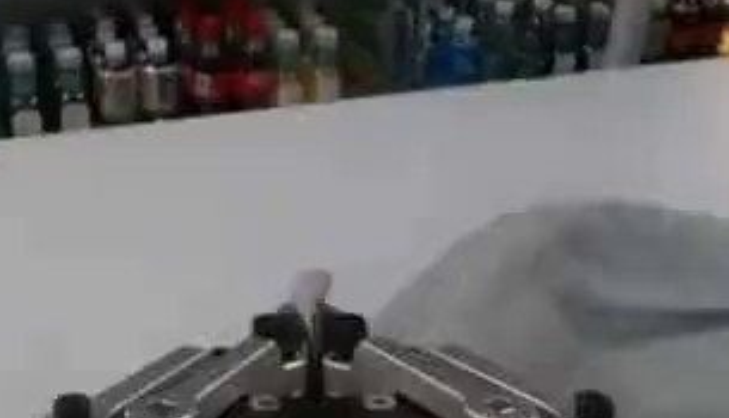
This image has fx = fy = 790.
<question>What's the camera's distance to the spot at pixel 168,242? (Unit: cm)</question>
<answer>It's about 36.2 centimetres away.</answer>
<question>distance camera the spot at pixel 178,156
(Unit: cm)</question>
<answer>About 43.6 centimetres.</answer>
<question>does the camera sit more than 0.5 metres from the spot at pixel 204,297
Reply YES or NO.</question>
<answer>NO</answer>
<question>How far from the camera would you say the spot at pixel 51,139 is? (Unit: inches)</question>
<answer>Roughly 17.3 inches.</answer>
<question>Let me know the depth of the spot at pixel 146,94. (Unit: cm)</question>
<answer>122.7 centimetres.</answer>
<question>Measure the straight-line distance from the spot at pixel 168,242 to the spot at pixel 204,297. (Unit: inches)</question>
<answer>~1.8 inches</answer>
